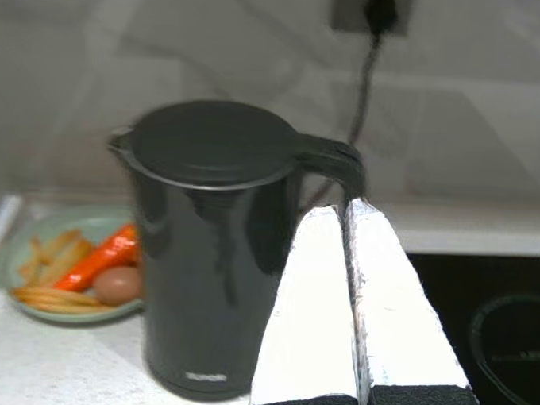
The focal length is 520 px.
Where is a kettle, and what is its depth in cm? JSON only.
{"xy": [218, 161], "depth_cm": 36.6}
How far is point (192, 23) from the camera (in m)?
0.548
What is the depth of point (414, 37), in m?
0.576
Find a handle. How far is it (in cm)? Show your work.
Position in the image: (328, 157)
Edge pixels: (301, 140), (364, 182)
Apparent size = sqrt((364 - 301)**2 + (182 - 140)**2) = 76 px
Actual size ~ 5.8 cm
Depth = focal length * actual size / apparent size = 520 * 5.8 / 76 = 39.7 cm
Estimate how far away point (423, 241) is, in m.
0.710
